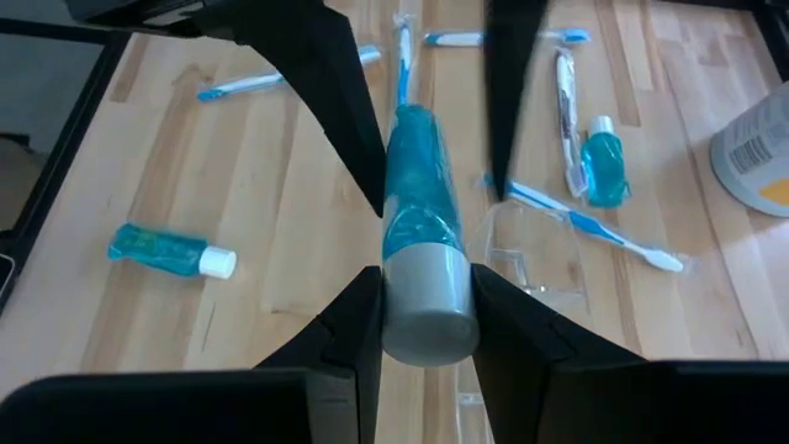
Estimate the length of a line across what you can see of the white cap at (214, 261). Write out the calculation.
Actual size ≈ 2.6 cm
Endpoints: (200, 258), (234, 267)
Size in the image = √((234 − 200)² + (267 − 258)²) = 35 px
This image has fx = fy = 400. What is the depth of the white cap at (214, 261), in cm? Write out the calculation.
Distance = focal length × actual size / size in the image = 400 × 2.6 / 35 = 29.7 cm
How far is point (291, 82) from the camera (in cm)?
11.8
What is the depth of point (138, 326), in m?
0.300
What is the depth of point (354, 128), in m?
0.123
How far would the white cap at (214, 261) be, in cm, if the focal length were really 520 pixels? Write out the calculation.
Distance = focal length × actual size / size in the image = 520 × 2.6 / 35 = 38.6 cm
